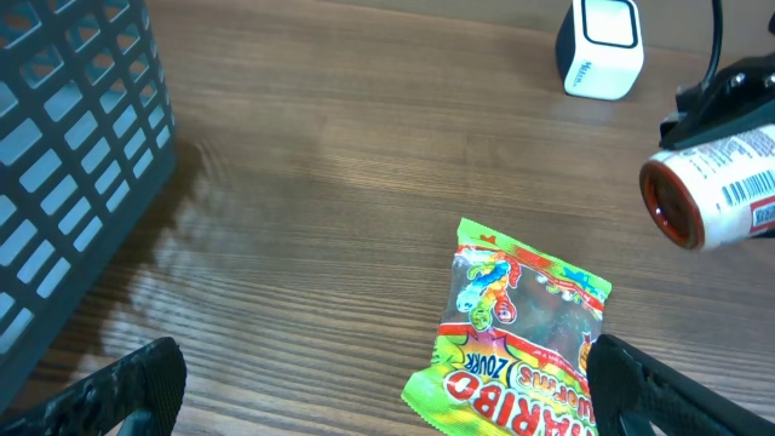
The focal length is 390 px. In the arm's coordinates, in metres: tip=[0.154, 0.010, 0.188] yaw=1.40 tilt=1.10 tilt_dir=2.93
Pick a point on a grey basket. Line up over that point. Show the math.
Grey basket: pixel (87, 119)
Spot straight below the gripper: below the picture
Error right in the picture: about -0.186 m
Error up in the picture: about 0.169 m
Picture right, in the arm's axes = (cos(yaw), sin(yaw)) = (cos(1.40), sin(1.40)) = (0.170, 0.985)
Picture up, in the arm's axes = (-sin(yaw), cos(yaw)) = (-0.985, 0.170)
Move = error right * picture right + error up * picture up = -0.186 * (0.170, 0.985) + 0.169 * (-0.985, 0.170) = (-0.198, -0.154) m
Goal = tip + move = (0.154, 0.010) + (-0.198, -0.154) = (-0.044, -0.144) m
Distance to move = sqrt((-0.198)^2 + (-0.154)^2) = 0.251 m
Lined up before the move (within 0.02 m)? 0.251 >= 0.02, so no
